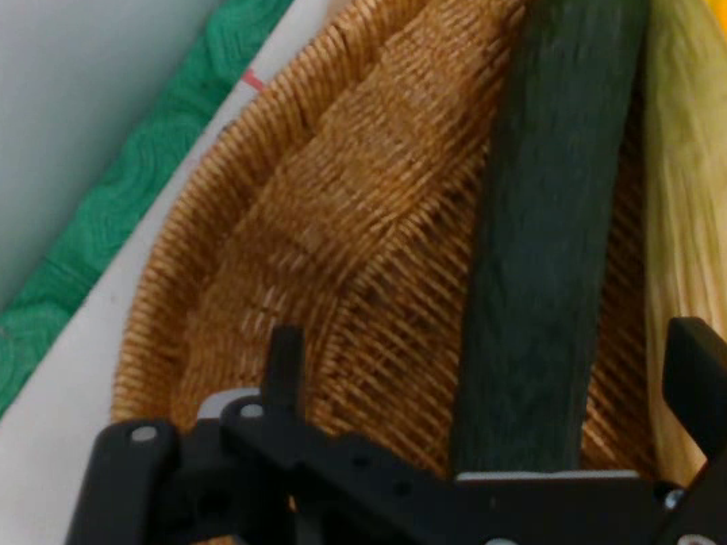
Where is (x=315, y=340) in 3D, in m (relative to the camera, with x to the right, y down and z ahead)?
(-0.016, 0.023, 0.277)

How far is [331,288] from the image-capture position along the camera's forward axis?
277 millimetres

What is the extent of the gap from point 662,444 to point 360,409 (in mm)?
95

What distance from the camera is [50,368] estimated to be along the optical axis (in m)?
0.316

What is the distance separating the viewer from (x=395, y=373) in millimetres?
278

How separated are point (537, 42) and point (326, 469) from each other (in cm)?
17.9

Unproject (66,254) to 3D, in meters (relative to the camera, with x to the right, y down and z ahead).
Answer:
(-0.194, -0.012, 0.534)

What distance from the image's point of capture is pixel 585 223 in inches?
9.28

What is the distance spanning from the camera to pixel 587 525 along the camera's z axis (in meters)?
0.109

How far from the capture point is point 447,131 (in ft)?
0.914

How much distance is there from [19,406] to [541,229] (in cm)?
21.2

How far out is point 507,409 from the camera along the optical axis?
223 mm

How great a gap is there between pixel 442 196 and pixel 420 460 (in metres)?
0.089

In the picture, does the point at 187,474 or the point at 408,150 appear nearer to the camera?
the point at 187,474

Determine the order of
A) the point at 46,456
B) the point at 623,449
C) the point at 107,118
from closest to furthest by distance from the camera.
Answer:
the point at 623,449 → the point at 46,456 → the point at 107,118

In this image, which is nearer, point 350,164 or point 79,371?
point 350,164

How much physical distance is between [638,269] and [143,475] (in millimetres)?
195

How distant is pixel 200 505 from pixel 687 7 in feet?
0.687

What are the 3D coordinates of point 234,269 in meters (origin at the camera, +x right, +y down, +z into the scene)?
(-0.039, -0.001, 0.244)

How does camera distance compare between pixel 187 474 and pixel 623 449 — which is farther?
pixel 623 449

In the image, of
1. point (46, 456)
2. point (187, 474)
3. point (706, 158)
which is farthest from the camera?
point (46, 456)

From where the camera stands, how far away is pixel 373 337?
27.9 cm

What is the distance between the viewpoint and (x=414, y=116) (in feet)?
0.890
